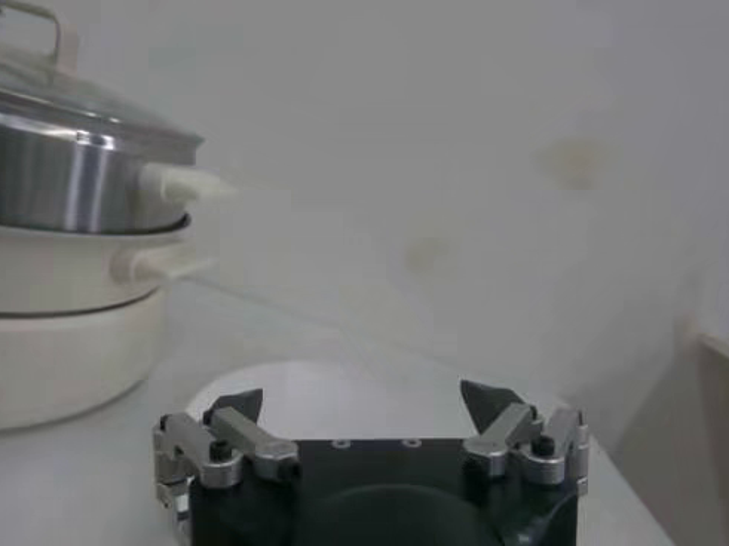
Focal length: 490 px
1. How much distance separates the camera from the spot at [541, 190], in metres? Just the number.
0.664
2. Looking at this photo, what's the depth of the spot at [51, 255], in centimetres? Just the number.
28.7
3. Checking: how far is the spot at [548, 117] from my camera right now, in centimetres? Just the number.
64.7
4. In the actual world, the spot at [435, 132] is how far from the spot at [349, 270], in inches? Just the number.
8.7
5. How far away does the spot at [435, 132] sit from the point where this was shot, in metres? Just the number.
0.660
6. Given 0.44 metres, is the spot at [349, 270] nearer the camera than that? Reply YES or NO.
NO
